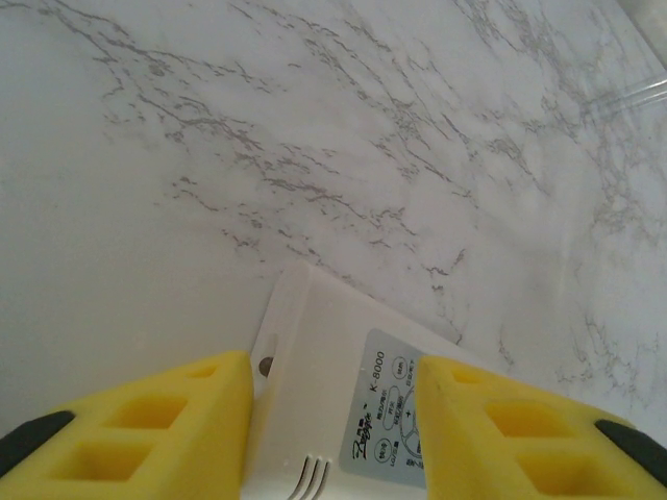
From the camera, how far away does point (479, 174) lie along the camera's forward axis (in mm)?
192

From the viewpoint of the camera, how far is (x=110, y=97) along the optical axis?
0.094 metres

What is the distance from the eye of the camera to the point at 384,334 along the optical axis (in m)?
0.112

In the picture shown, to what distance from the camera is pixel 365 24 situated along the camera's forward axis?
156 millimetres

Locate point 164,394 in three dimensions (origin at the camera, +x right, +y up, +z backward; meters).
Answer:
(-0.029, -0.025, -0.071)

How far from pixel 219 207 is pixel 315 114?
0.049 meters

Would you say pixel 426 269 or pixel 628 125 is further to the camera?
pixel 628 125

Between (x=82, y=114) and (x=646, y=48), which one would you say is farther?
(x=646, y=48)

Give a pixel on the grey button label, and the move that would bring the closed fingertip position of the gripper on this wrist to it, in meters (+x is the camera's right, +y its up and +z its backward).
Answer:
(391, 411), offset (0.015, -0.014, -0.012)

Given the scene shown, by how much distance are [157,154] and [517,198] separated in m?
0.181

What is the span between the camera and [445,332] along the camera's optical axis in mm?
157

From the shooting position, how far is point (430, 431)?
0.082 meters

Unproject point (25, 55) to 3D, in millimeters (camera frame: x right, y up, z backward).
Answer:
(-64, 40, -84)

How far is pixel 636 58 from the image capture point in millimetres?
444

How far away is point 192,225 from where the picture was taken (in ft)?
0.332

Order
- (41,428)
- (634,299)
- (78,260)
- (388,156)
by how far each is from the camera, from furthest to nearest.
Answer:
(634,299) > (388,156) > (78,260) > (41,428)

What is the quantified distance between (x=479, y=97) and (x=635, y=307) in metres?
0.224

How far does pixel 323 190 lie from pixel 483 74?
0.443 feet
